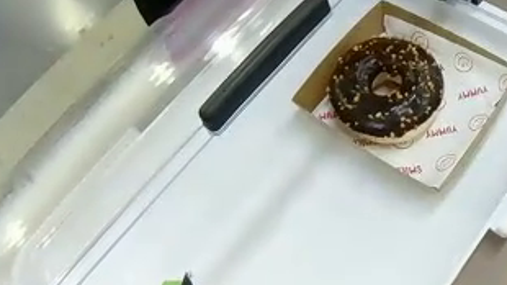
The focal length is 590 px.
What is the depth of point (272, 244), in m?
0.45
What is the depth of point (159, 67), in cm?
32.2
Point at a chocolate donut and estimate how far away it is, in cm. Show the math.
Pixel: (386, 82)
Edge pixels: (337, 65), (435, 114)
Apparent span = √((435 - 337)² + (114 - 65)²) = 110 px
Real span ≈ 9.1 cm
Depth = focal length · real span / apparent span = 590 · 9.1 / 110 = 48.8 cm
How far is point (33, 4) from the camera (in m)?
1.97
